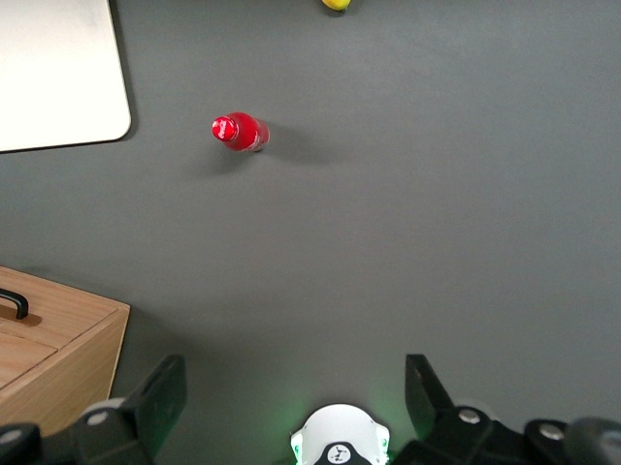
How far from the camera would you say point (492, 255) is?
62.8 cm

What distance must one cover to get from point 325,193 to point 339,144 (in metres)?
0.081

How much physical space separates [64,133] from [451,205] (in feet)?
2.177

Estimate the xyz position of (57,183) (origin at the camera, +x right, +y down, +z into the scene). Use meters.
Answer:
(-0.439, -0.085, 0.633)

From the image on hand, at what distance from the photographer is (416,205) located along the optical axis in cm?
61.5

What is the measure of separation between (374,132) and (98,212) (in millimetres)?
487

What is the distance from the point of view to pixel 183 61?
587 mm

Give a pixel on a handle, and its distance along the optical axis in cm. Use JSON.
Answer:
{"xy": [22, 305], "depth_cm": 56.8}

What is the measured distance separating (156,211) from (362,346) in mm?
431

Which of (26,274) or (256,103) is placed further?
(26,274)

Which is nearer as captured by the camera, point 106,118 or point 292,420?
point 106,118

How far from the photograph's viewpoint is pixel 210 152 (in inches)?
24.18

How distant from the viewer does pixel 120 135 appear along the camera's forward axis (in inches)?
24.82

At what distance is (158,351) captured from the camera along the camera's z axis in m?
0.683

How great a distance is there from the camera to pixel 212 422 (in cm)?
71.3

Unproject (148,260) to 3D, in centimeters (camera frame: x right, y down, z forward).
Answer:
(-29.1, 4.8, 65.4)

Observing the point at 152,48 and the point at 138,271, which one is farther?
the point at 138,271

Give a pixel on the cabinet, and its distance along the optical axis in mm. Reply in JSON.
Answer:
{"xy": [58, 338], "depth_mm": 542}

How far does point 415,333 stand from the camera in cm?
66.4
